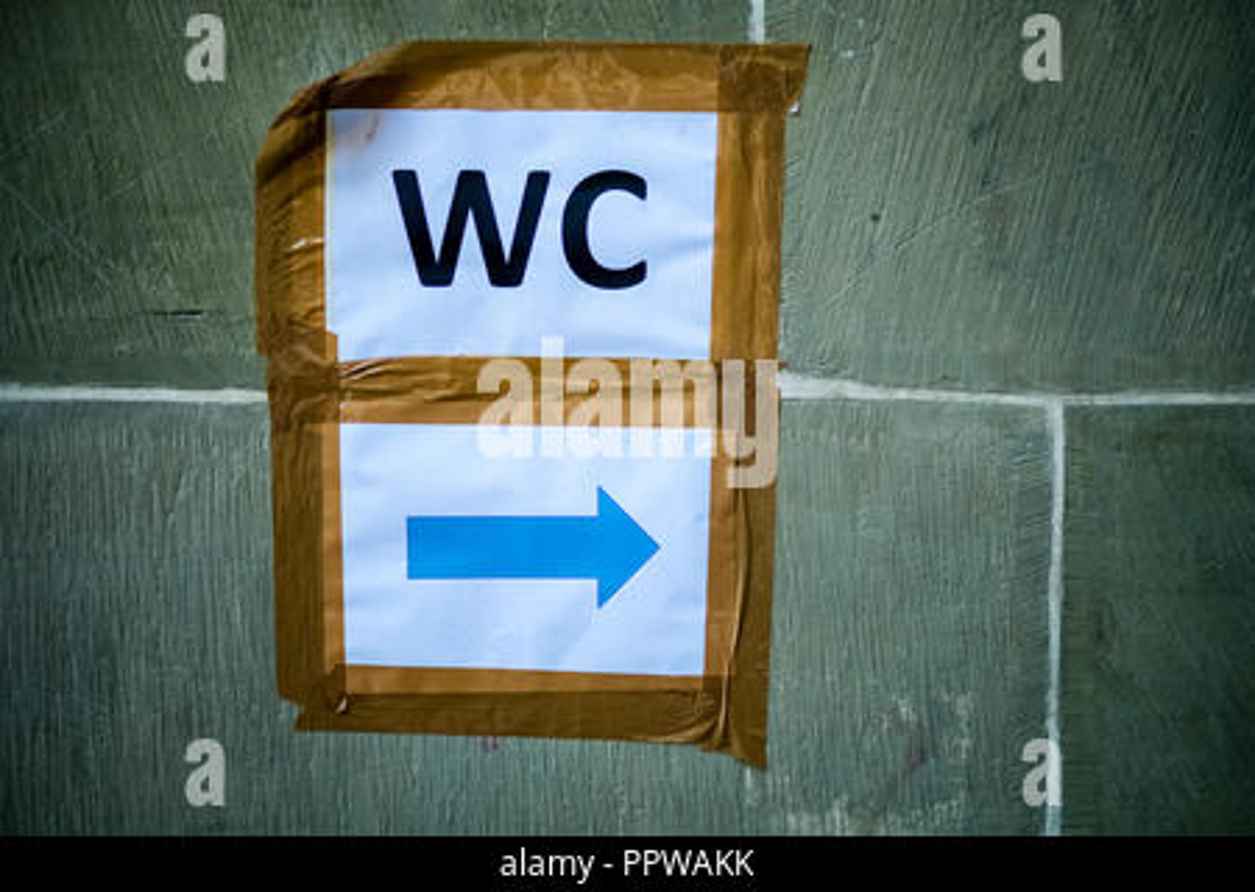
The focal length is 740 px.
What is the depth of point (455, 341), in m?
0.534
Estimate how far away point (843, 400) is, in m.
0.538
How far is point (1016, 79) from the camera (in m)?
0.520
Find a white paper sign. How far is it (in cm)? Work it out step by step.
Location: (545, 260)
Edge pixels: (327, 232), (712, 232)
Size in pixels = 712 - 327 = 385 px
Real size ≈ 27.7 cm
Distance from the camera = focal length × real size / size in pixels = 740 × 27.7 / 385 = 53.2 cm
